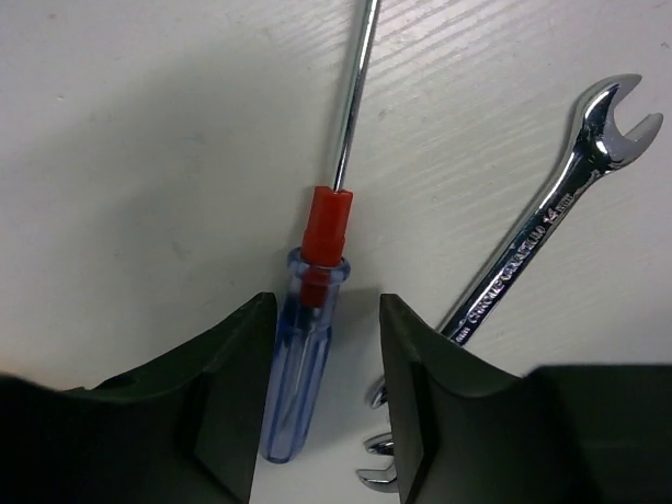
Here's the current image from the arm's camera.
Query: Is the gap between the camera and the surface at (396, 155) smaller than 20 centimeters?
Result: Yes.
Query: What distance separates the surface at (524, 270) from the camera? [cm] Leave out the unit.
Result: 16
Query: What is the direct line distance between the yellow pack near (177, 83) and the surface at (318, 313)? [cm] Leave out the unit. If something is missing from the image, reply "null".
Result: null
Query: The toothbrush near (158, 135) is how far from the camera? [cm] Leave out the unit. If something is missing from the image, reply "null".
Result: null
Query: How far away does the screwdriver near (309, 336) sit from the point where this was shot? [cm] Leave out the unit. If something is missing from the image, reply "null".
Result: 15
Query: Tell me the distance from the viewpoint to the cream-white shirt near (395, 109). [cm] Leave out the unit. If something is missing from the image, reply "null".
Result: null
